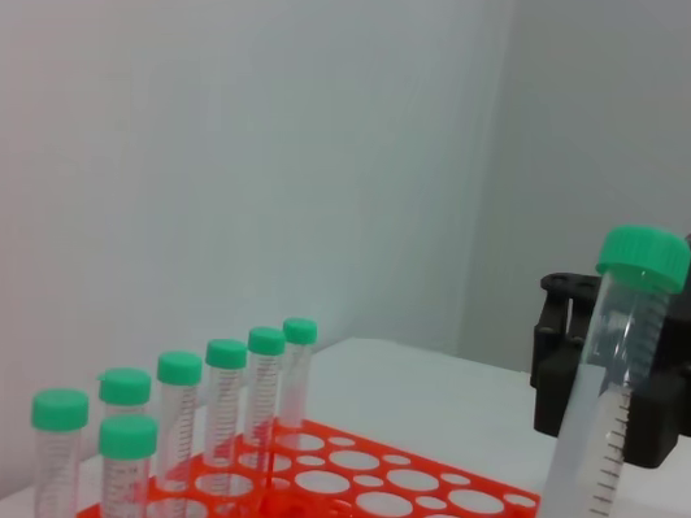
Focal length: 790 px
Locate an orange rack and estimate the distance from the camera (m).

(368,497), 0.406 m

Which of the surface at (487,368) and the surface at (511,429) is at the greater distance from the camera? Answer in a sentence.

My answer is the surface at (487,368).

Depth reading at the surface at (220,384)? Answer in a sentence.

The surface at (220,384) sits about 0.388 m away.

